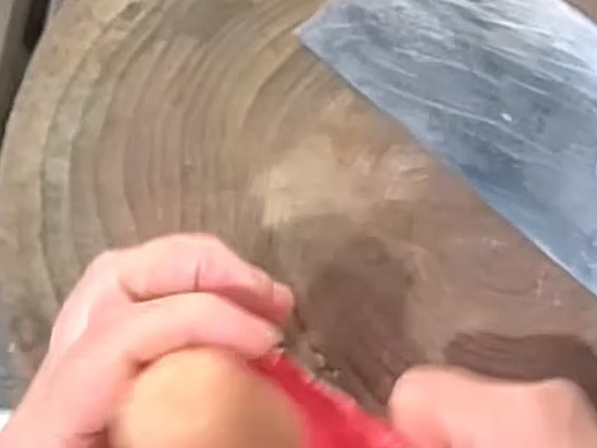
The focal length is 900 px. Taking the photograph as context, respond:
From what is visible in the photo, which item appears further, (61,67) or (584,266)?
(61,67)

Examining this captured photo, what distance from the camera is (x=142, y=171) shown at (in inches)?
16.18

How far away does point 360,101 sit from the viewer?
40.6 centimetres

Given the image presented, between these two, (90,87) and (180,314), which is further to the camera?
(90,87)

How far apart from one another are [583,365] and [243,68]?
0.659ft

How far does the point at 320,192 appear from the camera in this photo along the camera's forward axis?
1.309 ft

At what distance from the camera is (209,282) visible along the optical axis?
0.261 meters

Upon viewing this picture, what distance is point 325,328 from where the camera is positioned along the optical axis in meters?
0.384

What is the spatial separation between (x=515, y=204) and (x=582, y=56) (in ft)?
0.255

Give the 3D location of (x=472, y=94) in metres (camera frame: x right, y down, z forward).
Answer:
(0.078, -0.058, 0.395)

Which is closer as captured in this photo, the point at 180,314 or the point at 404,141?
the point at 180,314

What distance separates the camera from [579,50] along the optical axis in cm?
39.3

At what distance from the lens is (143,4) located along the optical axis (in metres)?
0.433

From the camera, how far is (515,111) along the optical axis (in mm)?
391

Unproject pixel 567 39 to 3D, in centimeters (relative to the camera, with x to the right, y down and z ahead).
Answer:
(12.2, -8.4, 39.6)

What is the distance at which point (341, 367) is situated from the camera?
377mm

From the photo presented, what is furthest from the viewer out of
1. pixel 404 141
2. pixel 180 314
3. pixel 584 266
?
pixel 404 141

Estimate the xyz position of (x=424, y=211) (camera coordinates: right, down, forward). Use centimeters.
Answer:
(5.6, -0.6, 39.2)

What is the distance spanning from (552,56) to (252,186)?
0.148 m

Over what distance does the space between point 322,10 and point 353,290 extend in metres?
0.135

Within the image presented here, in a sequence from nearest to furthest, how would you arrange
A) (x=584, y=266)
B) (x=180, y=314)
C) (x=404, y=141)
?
(x=180, y=314) < (x=584, y=266) < (x=404, y=141)

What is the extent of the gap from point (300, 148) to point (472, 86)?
83 millimetres

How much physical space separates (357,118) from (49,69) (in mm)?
149
